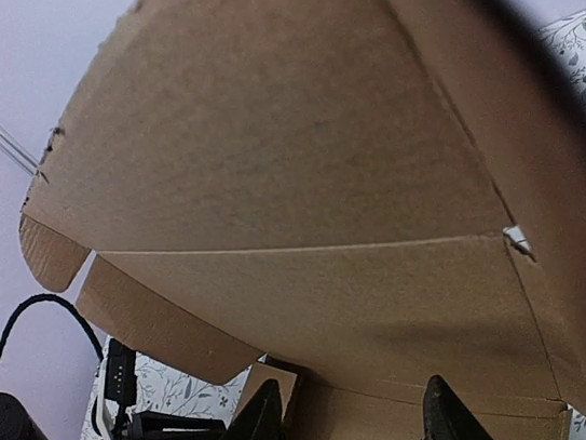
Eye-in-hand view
Move the end effector until it points at the box located at column 298, row 149 — how far in each direction, sideways and vertical?
Left by 0.009 metres and up by 0.069 metres
If I'm looking through this camera, how far away is the box located at column 298, row 149?
About 0.062 metres
